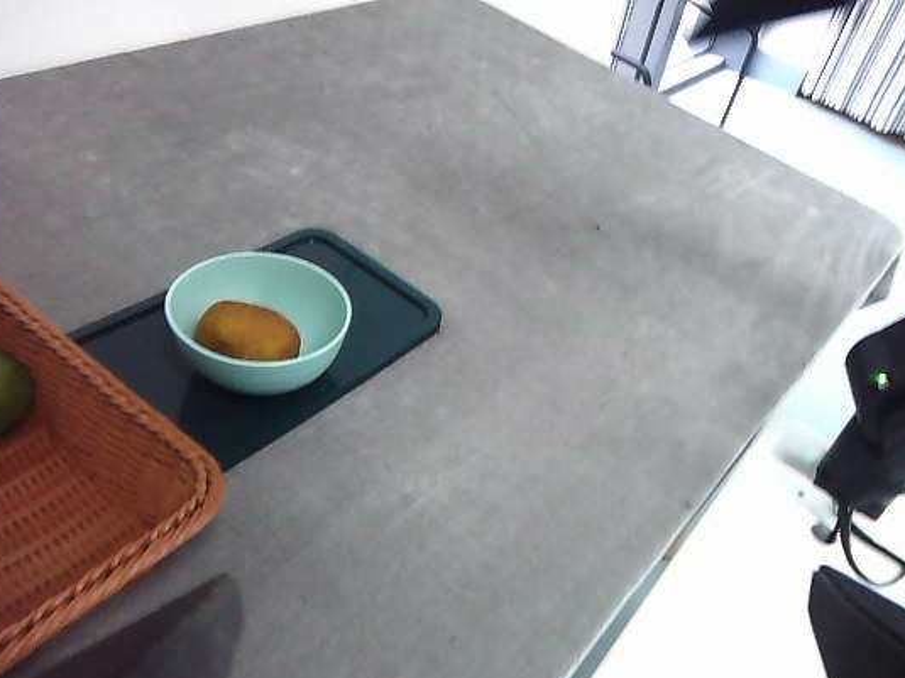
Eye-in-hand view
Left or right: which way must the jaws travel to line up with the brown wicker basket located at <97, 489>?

Left

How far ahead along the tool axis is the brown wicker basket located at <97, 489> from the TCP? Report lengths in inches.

About 12.3 inches

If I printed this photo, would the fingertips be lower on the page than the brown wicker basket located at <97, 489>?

Yes

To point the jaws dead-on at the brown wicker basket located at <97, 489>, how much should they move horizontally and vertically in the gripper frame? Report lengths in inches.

Left 10.2 inches, then down 5.4 inches

